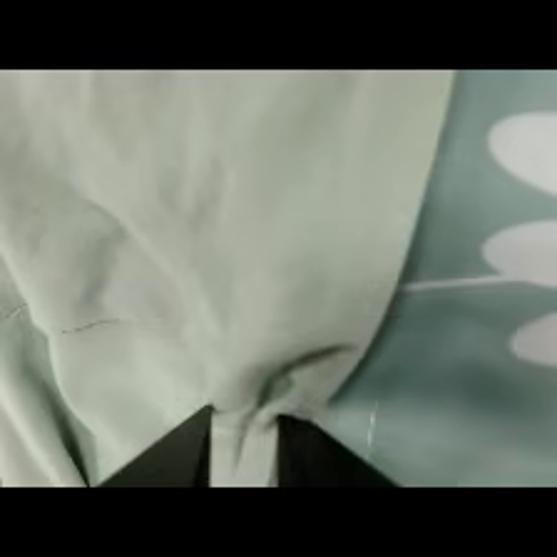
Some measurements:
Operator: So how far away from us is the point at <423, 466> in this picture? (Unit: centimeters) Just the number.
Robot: 15.0
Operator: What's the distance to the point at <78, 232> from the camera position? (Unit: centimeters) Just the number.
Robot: 17.6
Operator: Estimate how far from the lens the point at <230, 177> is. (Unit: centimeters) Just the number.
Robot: 13.0
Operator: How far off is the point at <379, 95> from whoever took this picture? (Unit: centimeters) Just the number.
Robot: 10.5
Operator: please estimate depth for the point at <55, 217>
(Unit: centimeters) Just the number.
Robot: 17.8
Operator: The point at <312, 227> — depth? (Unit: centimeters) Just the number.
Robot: 12.7
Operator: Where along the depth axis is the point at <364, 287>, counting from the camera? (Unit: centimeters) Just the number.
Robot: 13.0
